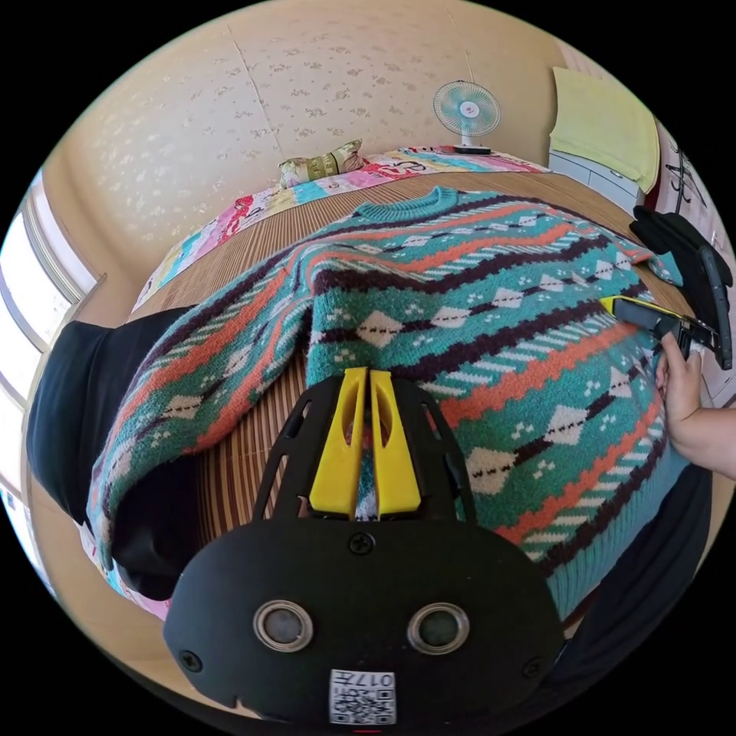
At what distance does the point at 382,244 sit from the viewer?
0.340 metres

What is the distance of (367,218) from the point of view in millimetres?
422

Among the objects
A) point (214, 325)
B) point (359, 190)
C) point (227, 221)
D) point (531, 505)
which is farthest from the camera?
point (227, 221)

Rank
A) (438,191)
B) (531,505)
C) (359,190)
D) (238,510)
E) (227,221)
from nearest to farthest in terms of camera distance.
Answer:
(531,505), (238,510), (438,191), (359,190), (227,221)

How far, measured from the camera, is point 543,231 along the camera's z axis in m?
0.296

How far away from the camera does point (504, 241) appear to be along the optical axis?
0.964 ft

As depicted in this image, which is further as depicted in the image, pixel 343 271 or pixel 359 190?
pixel 359 190

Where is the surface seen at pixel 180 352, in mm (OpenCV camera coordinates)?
(-274, -34, 238)

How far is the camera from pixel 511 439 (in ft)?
0.545

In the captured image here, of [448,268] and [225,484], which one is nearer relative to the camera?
[225,484]

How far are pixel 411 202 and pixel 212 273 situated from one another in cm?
60.6

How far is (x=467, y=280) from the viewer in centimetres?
26.5

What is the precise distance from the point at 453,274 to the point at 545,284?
0.460 feet

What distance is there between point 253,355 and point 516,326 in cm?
32.9

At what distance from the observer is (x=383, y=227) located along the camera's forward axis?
1.296 feet

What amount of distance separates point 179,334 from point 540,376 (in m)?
0.471

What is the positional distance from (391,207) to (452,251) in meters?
0.281

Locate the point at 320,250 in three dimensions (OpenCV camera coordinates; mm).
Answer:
(-72, -175, 268)

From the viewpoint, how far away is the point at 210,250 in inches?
26.87

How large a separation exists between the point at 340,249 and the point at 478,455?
300mm

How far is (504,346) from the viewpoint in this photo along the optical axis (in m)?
0.206

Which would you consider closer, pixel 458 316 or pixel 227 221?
pixel 458 316

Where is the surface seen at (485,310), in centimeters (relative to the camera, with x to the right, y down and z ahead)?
(13.8, -8.0, 23.6)
